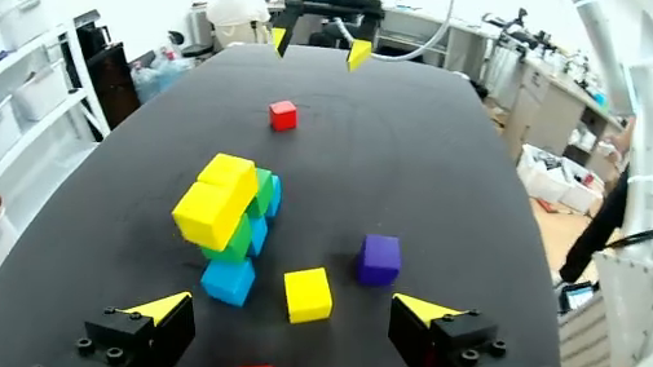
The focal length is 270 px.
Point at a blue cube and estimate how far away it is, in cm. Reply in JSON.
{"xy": [228, 279], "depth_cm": 19.1}
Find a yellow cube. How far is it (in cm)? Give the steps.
Location: (308, 288)
Edges: (287, 298), (329, 291)
Size in pixels = sqrt((329 - 287)^2 + (298 - 291)^2) = 43 px
Physical size: about 3.0 cm
Depth = focal length * physical size / size in pixels = 270 * 3.0 / 43 = 18.8 cm
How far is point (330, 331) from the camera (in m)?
0.191
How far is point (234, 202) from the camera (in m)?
0.176
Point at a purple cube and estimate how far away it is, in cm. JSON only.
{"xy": [379, 257], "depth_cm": 20.2}
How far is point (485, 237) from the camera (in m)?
0.243
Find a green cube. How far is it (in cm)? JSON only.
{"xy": [235, 250], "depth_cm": 18.6}
